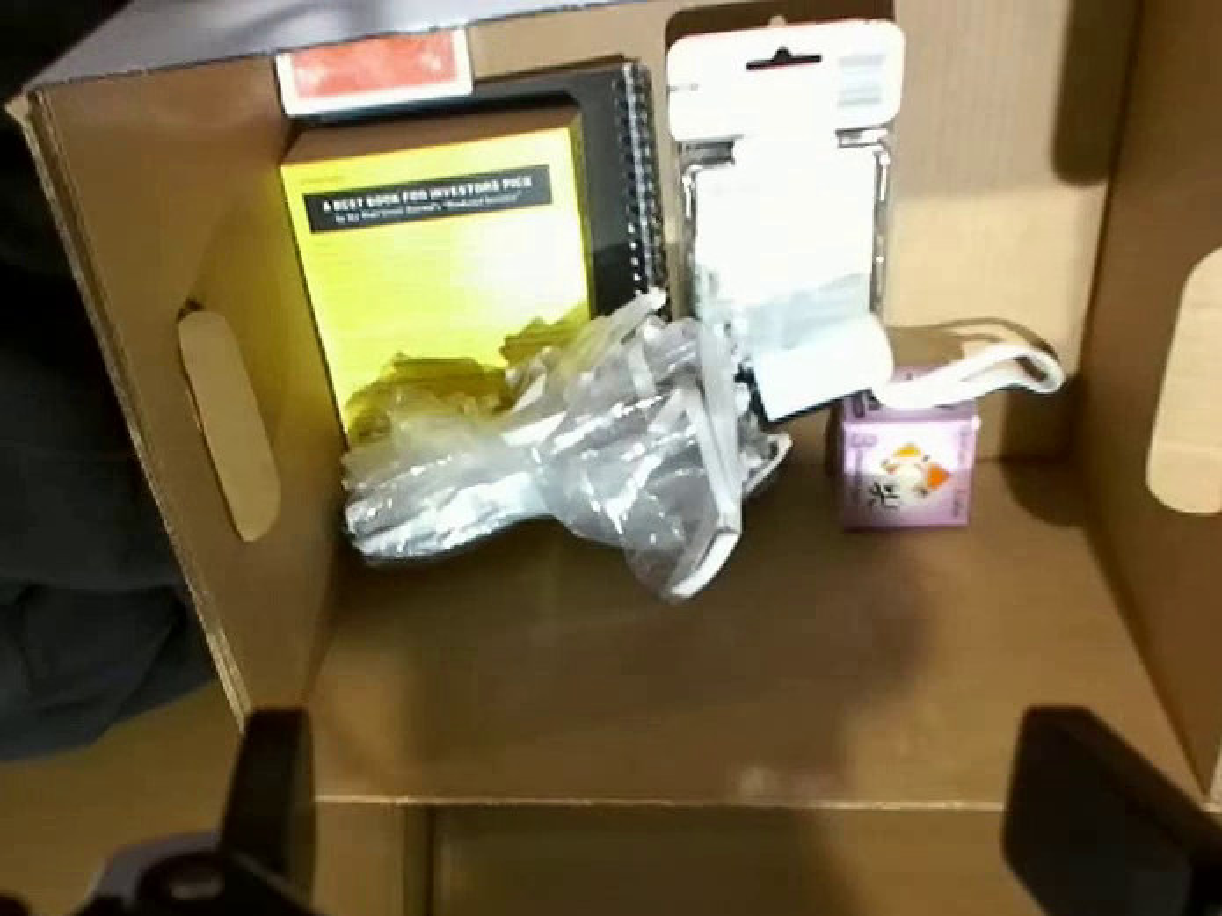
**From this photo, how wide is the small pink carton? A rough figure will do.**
62 mm.

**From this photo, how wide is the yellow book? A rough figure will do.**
140 mm.

